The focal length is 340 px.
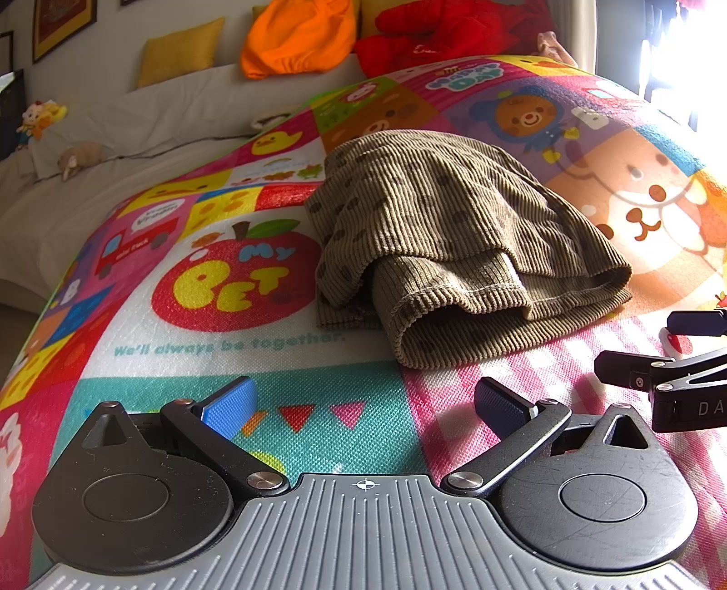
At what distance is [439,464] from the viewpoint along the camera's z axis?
5.06 inches

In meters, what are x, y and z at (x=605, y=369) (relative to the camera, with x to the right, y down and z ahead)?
(0.133, 0.038, 0.151)

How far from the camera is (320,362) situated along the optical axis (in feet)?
0.563

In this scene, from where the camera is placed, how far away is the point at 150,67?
3.111 ft

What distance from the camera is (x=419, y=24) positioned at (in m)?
0.697

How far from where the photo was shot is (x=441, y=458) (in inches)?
5.14

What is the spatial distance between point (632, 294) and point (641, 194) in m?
0.150

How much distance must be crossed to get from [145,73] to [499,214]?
1.551 metres

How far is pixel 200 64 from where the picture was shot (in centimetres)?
94.5

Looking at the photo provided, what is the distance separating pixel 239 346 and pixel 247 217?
6.70 inches

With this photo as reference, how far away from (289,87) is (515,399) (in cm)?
106.3

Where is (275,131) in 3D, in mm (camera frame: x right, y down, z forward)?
(-216, -406, 729)

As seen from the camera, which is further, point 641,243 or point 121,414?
point 641,243

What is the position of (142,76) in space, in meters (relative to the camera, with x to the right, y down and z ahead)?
(-0.938, -0.944, 0.969)

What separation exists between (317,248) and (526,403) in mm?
192

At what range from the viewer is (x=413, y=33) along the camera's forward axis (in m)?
0.731

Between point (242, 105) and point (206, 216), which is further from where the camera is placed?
point (242, 105)

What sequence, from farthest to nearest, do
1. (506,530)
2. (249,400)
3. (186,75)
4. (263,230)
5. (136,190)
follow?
(186,75), (136,190), (263,230), (249,400), (506,530)

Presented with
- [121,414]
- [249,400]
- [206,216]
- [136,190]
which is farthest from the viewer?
[136,190]

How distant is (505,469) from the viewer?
0.065m

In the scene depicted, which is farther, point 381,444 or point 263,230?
point 263,230

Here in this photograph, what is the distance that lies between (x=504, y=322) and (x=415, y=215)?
0.263ft

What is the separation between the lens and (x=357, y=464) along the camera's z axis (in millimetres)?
129
